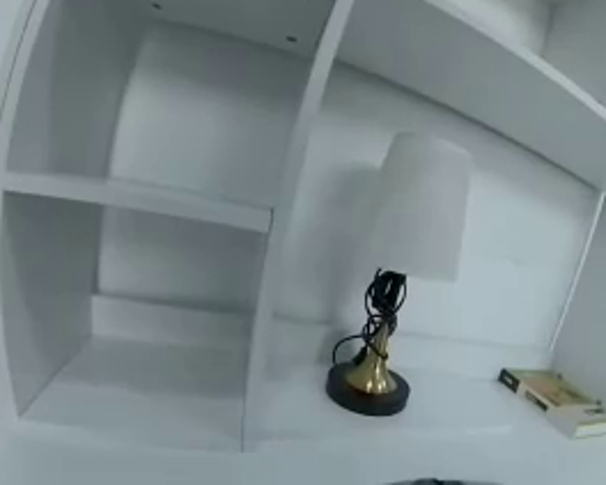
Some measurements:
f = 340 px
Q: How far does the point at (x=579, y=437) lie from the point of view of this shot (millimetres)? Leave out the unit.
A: 407
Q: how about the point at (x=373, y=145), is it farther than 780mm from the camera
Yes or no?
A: no
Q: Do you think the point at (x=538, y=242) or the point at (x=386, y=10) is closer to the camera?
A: point at (x=386, y=10)
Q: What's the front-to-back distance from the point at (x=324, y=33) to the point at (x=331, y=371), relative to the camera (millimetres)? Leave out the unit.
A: 204
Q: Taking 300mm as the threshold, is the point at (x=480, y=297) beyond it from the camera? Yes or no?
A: yes
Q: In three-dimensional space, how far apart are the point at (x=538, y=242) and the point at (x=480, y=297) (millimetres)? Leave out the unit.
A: 183
